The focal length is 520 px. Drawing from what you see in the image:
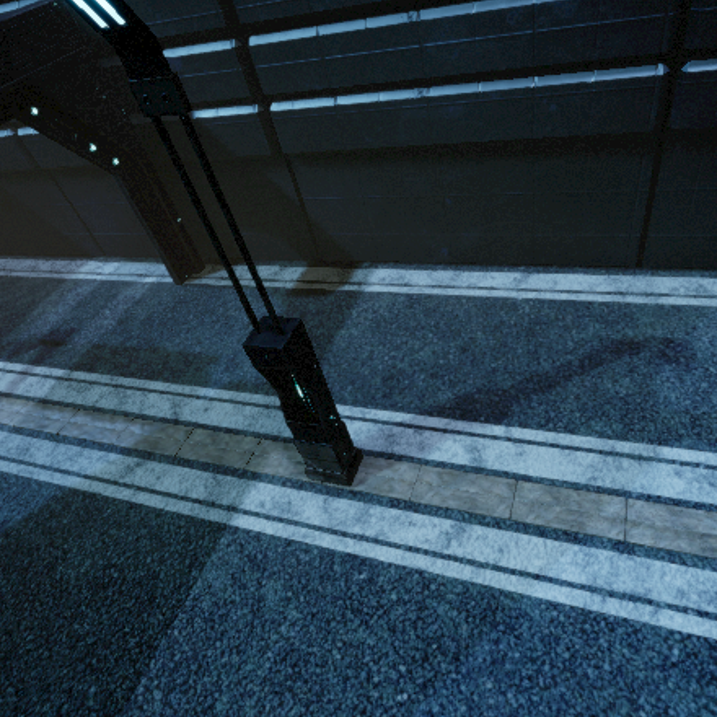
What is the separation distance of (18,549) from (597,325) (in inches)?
355

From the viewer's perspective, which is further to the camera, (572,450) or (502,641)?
(572,450)

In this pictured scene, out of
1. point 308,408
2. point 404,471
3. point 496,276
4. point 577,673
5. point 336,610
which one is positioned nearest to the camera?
point 577,673

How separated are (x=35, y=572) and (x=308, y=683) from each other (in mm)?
4252

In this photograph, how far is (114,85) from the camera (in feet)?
32.0

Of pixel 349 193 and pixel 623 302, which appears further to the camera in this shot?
pixel 349 193

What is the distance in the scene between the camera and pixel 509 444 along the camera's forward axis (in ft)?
22.0

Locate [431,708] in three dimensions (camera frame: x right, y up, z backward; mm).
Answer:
(701, -3359, -4701)

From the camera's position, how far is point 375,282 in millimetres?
10138

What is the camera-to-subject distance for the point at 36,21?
856cm

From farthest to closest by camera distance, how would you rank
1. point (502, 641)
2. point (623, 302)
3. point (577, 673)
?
point (623, 302), point (502, 641), point (577, 673)

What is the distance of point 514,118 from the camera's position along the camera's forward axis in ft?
24.9

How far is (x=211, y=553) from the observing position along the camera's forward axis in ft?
21.6

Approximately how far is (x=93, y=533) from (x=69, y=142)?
21.0ft

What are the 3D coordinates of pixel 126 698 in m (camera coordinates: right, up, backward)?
(-2.49, -3.67, -5.49)

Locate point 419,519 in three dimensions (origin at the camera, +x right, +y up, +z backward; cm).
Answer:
(77, -199, -624)

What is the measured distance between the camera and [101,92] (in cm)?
956

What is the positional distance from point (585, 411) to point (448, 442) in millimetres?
1880

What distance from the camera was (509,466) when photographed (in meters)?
6.48

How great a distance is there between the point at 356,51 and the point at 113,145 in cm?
486

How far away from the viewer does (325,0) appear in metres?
7.54

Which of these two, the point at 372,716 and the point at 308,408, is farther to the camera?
the point at 308,408

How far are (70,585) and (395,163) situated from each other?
7.85m
